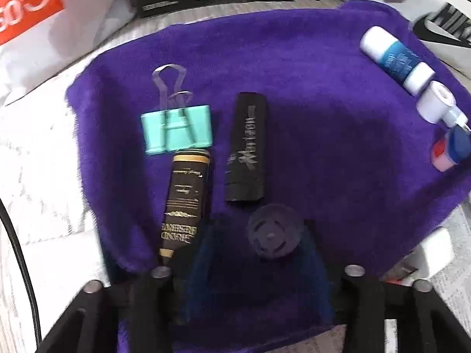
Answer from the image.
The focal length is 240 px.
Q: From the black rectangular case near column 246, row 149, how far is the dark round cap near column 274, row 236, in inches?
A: 2.1
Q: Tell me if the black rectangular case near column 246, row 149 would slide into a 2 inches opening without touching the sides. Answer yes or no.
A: yes
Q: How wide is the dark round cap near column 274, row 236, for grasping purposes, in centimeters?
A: 2.9
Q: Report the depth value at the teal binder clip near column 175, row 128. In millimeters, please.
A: 139
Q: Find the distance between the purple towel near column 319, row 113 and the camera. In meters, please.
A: 0.170
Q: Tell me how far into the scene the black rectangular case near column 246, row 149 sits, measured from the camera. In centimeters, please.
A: 13.9
